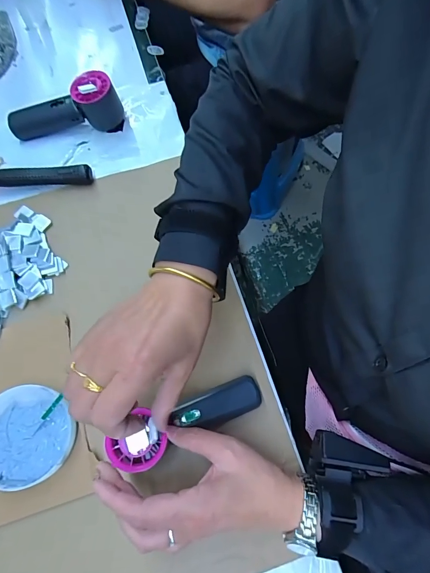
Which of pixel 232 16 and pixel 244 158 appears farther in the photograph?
pixel 232 16

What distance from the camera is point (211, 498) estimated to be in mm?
252

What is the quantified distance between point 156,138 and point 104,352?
1.243 feet

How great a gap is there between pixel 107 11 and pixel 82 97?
0.880 ft

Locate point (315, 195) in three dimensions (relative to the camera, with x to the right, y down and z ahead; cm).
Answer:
(40.3, -35.5, 130.8)

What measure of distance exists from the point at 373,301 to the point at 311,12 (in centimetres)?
20.0

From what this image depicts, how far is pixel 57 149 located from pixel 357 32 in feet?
1.44

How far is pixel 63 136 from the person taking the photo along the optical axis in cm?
51.6

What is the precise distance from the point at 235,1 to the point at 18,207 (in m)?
0.45

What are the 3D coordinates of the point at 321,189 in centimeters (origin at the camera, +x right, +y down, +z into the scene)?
(43.0, -38.1, 131.9)

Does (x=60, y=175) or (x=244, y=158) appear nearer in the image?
(x=244, y=158)

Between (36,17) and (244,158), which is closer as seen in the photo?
(244,158)

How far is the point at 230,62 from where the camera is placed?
0.30 metres

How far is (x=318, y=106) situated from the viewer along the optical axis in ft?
0.89

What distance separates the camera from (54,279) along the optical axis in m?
0.43

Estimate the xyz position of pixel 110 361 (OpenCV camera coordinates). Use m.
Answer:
(-0.074, 0.055, 0.238)

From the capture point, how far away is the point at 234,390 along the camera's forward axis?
342 mm

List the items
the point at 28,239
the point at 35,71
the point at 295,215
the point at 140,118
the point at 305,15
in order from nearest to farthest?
the point at 305,15, the point at 28,239, the point at 140,118, the point at 35,71, the point at 295,215

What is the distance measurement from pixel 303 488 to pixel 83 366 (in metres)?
0.21

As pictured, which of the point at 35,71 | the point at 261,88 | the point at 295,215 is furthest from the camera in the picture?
the point at 295,215

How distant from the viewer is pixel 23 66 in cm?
59.2

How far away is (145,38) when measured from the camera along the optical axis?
23.72 inches

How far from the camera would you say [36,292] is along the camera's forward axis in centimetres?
41.9
